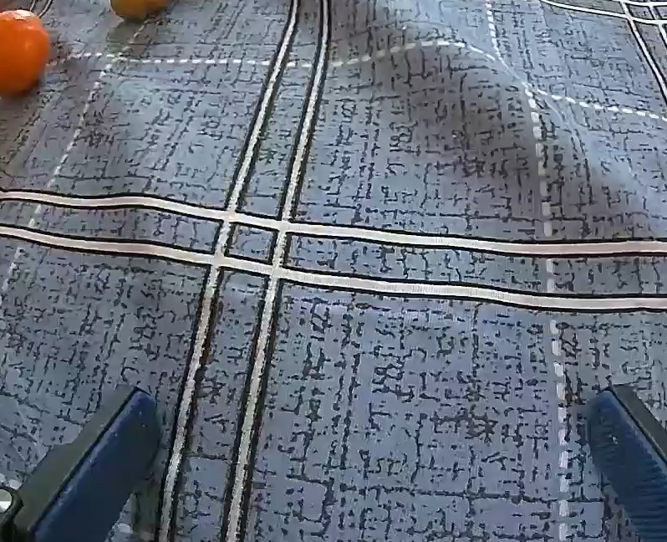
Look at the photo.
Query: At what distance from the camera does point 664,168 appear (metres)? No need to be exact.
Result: 0.14 m or so.
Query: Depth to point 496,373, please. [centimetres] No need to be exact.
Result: Maybe 12 cm.
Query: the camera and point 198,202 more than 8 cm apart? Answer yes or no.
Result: Yes
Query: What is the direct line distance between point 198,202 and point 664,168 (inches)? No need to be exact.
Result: approx 6 in
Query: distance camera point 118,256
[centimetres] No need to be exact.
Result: Around 14 cm.
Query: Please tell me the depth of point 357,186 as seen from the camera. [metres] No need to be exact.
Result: About 0.15 m.
